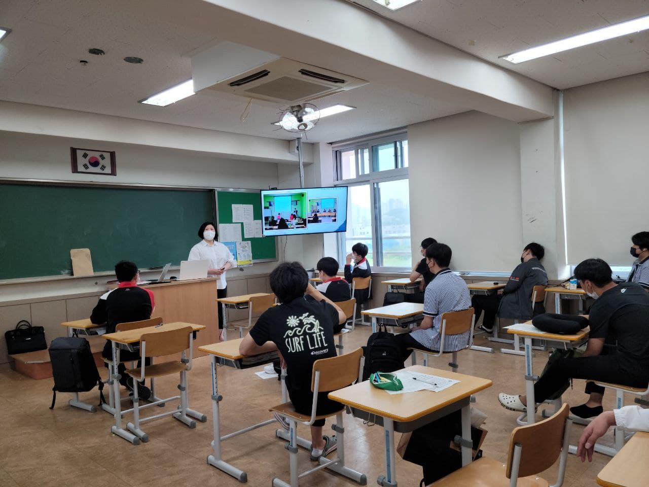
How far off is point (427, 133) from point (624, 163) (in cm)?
268

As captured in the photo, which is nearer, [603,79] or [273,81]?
[273,81]

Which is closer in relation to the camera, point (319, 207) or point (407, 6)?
point (407, 6)

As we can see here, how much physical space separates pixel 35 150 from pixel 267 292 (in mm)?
4169

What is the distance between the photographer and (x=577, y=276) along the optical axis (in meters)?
3.00

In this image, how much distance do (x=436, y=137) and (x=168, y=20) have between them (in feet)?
16.5

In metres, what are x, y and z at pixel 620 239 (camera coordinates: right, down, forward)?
(3.41, -0.05, 5.50)

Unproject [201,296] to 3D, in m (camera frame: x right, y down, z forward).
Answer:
(-1.53, 0.66, 5.95)

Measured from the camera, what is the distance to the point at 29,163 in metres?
5.92

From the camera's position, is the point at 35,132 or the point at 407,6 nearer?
the point at 407,6

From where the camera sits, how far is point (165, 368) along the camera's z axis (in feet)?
12.1

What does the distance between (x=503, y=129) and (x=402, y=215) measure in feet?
6.82

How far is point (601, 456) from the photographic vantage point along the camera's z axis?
290 cm

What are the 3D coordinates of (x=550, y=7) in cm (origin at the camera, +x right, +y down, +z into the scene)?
(165, -172, 348)

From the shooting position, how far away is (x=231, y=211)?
323 inches

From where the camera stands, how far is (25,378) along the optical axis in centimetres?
522

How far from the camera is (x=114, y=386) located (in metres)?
3.64

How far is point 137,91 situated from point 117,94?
253mm

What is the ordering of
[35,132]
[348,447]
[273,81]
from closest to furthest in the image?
1. [348,447]
2. [273,81]
3. [35,132]

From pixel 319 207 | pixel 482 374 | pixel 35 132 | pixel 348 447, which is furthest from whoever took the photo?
pixel 319 207

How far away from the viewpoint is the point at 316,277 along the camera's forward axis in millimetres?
8328

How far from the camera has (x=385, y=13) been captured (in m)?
3.49

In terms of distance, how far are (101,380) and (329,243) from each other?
4923 mm
